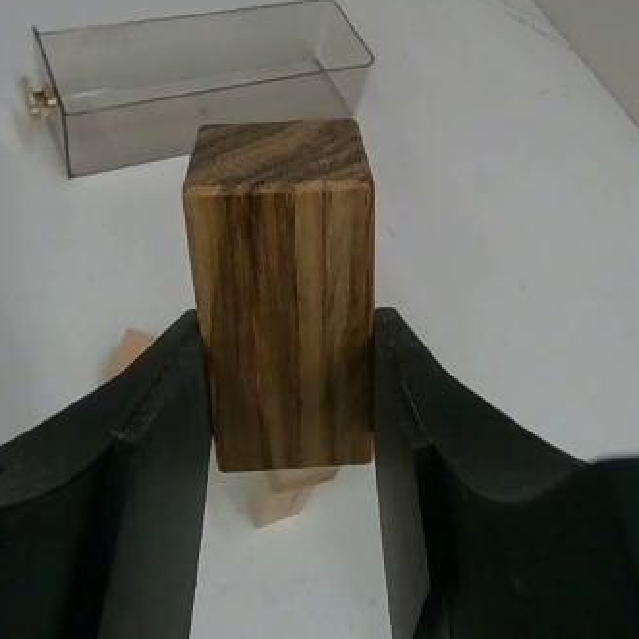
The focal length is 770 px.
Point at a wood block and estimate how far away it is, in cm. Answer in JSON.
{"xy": [277, 194], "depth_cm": 11.9}
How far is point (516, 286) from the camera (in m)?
0.530
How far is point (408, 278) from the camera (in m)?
0.515
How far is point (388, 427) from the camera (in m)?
0.118
